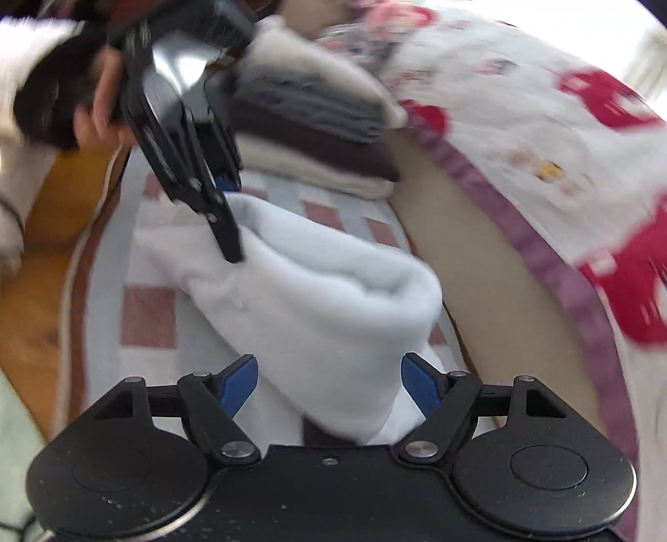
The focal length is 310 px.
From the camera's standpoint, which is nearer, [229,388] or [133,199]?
[229,388]

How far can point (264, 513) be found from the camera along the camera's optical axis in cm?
4.1

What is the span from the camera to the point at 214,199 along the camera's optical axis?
173mm

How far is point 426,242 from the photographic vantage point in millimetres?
575

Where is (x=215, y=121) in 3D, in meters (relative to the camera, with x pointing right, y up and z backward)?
(-0.091, 0.135, -0.209)

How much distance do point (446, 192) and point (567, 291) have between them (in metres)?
0.32

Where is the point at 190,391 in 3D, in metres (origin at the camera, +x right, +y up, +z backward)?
(-0.041, -0.029, -0.081)

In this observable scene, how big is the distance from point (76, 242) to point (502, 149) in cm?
62.1

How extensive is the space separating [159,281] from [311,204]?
0.30 m

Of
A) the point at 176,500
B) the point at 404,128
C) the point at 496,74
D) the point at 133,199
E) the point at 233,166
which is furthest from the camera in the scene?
the point at 404,128

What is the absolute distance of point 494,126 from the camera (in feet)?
1.47

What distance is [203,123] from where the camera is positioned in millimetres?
193

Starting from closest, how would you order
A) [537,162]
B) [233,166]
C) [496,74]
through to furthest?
[233,166] → [537,162] → [496,74]

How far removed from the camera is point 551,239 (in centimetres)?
36.4

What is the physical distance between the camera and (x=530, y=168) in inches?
15.44

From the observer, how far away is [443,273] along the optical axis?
1.768 feet

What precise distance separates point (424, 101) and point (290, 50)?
37.8cm

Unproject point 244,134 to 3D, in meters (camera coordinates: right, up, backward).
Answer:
(-0.132, 0.243, -0.423)

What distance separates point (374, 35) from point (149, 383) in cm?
94.9

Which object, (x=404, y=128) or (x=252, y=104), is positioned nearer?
(x=252, y=104)

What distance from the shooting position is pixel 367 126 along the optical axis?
47.1 centimetres

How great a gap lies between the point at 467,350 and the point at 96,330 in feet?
1.69

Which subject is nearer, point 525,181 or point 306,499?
point 306,499
